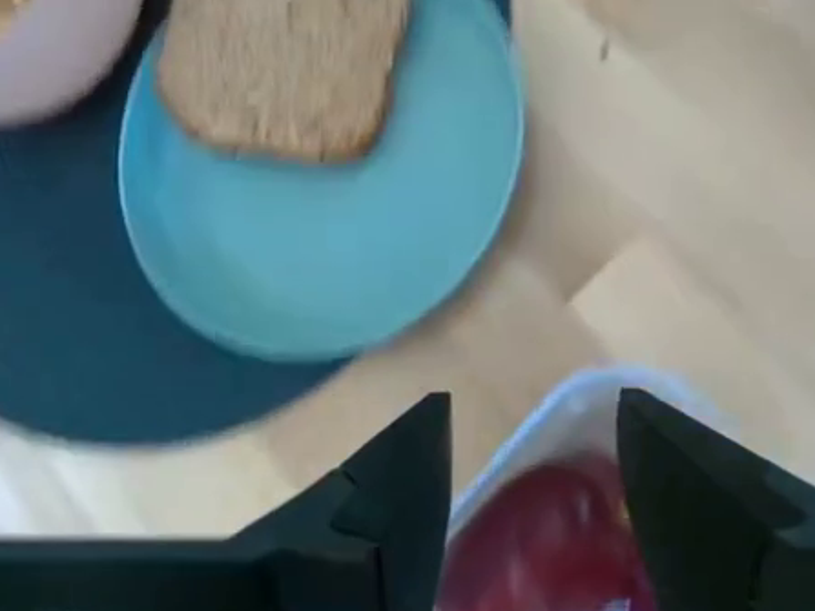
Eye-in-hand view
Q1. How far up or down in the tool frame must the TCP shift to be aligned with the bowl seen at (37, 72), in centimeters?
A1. Move the gripper 6.4 centimeters up.

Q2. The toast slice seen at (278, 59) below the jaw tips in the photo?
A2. No.

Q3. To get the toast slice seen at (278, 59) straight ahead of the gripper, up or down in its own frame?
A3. You'd move up.

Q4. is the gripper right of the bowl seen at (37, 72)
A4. Yes.

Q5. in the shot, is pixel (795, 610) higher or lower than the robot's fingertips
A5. Pixel (795, 610) is lower in the shot.

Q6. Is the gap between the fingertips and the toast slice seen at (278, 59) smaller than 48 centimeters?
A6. Yes.

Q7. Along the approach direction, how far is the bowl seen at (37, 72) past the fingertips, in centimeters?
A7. Around 16.9 centimeters forward.

